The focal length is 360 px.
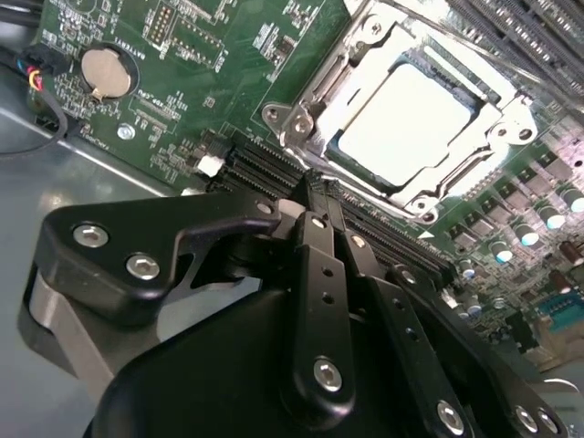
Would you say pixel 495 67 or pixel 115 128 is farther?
pixel 115 128

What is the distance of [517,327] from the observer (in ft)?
0.717

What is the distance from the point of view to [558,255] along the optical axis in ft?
0.635

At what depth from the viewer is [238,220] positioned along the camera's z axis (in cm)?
9.9

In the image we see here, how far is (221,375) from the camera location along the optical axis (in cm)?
6.1

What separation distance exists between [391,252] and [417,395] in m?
0.135

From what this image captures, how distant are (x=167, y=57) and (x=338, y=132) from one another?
7.7 cm

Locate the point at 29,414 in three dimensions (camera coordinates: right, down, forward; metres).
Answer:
(-0.180, 0.137, 0.248)

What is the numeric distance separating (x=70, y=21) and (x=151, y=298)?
13.3 cm

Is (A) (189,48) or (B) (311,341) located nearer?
(B) (311,341)

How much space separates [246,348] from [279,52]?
4.57 inches

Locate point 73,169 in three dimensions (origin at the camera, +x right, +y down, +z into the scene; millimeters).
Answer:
(-97, -21, 160)

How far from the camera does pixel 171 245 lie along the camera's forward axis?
0.256 ft

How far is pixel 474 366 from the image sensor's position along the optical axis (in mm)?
90

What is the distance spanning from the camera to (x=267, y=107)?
15.5 centimetres

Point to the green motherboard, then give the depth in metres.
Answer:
(211, 55), 0.145 metres

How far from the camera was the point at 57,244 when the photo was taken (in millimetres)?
65

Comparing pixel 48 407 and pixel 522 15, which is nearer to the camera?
pixel 522 15
